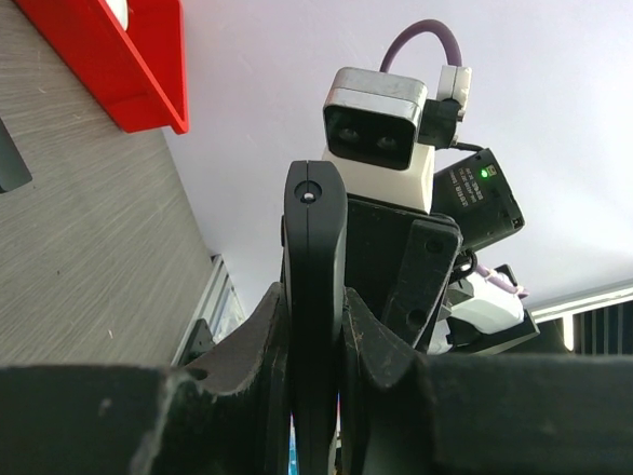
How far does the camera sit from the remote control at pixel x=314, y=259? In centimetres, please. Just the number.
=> 8.7
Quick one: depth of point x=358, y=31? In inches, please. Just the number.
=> 27.0
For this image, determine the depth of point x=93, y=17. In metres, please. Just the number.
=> 0.391
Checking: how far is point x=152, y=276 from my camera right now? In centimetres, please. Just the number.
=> 51.6
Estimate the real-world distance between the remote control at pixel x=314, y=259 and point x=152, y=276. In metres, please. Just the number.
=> 0.474
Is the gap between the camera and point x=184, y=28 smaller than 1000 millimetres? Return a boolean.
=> true
